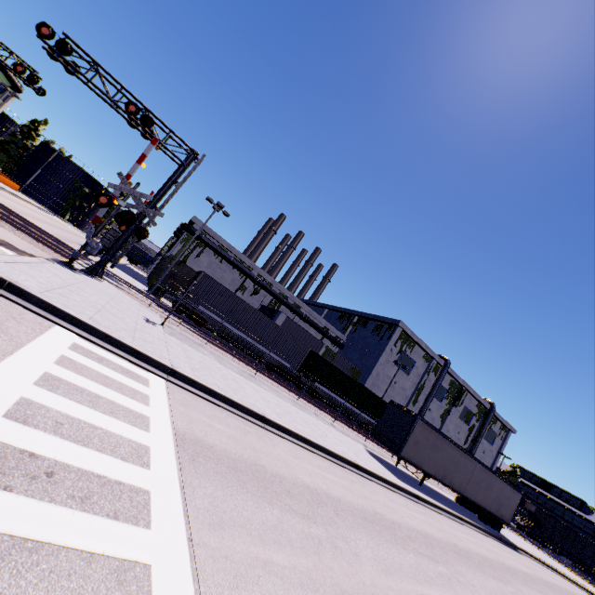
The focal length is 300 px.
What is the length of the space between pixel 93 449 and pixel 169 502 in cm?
121

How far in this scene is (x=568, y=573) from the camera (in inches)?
1137

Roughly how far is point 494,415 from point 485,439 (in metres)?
5.27

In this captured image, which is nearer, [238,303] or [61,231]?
[238,303]

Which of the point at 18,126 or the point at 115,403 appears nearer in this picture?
the point at 115,403

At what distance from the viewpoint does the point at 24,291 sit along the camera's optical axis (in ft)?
23.1

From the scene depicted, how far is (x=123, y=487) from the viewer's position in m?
3.59

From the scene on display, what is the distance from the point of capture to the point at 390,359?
4438 cm

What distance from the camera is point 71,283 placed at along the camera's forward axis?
35.7 feet

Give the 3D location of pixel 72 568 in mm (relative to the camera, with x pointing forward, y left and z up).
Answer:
(2426, 1831, -2210)

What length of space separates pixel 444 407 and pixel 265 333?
40.7m

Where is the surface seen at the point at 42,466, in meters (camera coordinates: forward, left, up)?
(3.15, 2.70, -1.79)

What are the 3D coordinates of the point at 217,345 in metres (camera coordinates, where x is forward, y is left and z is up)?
(20.44, 5.52, -3.29)

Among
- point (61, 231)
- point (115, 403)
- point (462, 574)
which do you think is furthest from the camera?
point (61, 231)

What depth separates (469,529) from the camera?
17.5m

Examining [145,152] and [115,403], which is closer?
[115,403]

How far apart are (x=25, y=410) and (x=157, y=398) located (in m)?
3.12

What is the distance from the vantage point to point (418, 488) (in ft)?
59.5

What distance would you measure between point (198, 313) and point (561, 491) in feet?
241

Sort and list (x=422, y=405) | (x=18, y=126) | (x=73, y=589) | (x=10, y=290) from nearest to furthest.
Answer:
(x=73, y=589) < (x=10, y=290) < (x=422, y=405) < (x=18, y=126)

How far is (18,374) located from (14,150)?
89938mm

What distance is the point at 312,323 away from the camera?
47.5 m

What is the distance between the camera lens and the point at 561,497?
5450cm
